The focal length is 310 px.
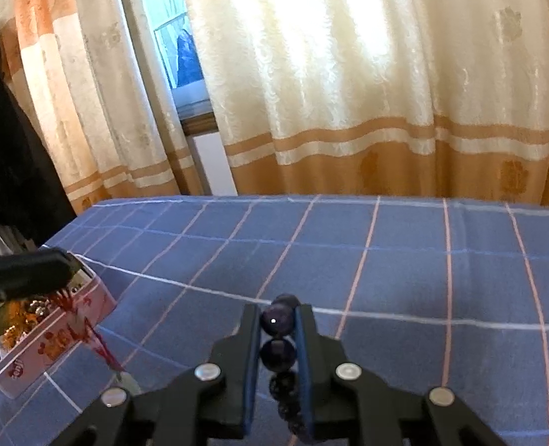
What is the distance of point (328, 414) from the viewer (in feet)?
0.214

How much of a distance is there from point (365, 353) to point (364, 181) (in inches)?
23.24

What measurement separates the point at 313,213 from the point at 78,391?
352 mm

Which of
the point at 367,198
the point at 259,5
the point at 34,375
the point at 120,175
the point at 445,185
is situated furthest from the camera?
the point at 120,175

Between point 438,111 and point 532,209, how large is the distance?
0.379 metres

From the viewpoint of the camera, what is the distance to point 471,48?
46.7 centimetres

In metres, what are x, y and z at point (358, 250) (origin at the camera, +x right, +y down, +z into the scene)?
(0.090, 0.029, 0.319)

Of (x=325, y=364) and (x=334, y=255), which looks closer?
(x=325, y=364)

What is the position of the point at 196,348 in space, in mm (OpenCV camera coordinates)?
(-71, 113, 253)

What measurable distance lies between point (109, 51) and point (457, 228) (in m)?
0.972

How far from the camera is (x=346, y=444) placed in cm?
15.3

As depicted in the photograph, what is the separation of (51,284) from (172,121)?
0.878m

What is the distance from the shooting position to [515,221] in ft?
0.927

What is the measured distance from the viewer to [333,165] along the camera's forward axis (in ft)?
2.404

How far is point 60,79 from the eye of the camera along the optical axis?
91.1cm

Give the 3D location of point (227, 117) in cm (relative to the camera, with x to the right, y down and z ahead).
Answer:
(-12.5, -28.0, 77.6)

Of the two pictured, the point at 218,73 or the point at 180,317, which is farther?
the point at 218,73

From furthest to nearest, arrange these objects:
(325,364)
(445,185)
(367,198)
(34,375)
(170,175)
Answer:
(170,175) > (445,185) > (367,198) > (34,375) > (325,364)

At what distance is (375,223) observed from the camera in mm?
353

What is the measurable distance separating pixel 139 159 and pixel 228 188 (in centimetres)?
31.8

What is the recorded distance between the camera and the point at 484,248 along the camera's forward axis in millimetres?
265

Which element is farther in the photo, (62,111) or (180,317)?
(62,111)

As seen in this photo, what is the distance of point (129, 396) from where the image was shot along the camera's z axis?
0.063 metres
